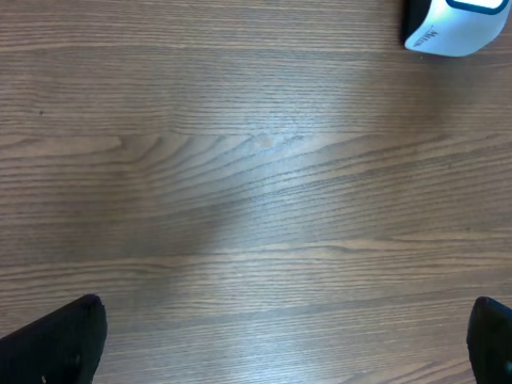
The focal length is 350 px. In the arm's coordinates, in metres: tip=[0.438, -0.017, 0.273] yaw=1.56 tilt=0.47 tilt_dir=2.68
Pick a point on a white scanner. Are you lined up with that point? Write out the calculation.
White scanner: pixel (456, 22)
Going straight down, the gripper lands at: (225, 214)
Gap right in the picture ≈ 0.223 m
Gap up in the picture ≈ 0.196 m
Picture right, in the arm's axes = (cos(yaw), sin(yaw)) = (cos(1.56), sin(1.56)) = (0.011, 1.000)
Picture up, in the arm's axes = (-sin(yaw), cos(yaw)) = (-1.000, 0.011)
Move = gap right * picture right + gap up * picture up = 0.223 * (0.011, 1.000) + 0.196 * (-1.000, 0.011) = (-0.194, 0.225) m
Goal = tip + move = (0.438, -0.017) + (-0.194, 0.225) = (0.244, 0.208) m
Distance to move = sqrt((-0.194)^2 + 0.225^2) = 0.297 m
Lined up (within 0.02 m)? 0.297 >= 0.02, so no
